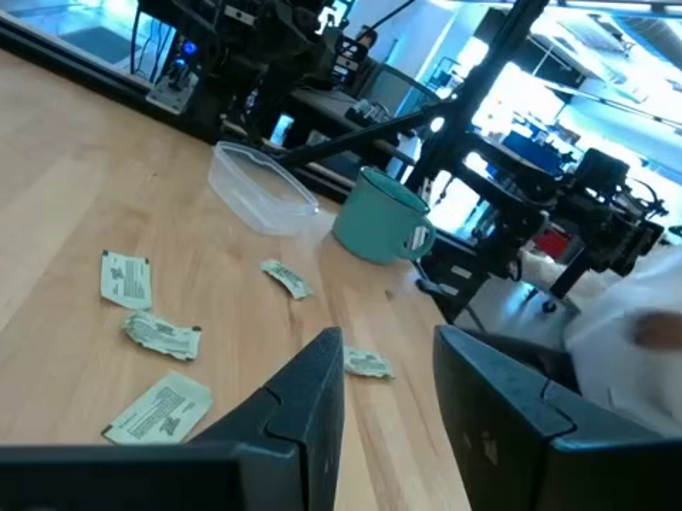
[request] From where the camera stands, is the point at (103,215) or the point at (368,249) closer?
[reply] the point at (103,215)
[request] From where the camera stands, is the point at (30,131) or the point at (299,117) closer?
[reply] the point at (30,131)
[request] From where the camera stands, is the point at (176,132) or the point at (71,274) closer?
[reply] the point at (71,274)
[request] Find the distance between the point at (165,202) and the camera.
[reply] 47.2 cm
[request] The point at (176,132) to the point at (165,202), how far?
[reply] 22.8 cm
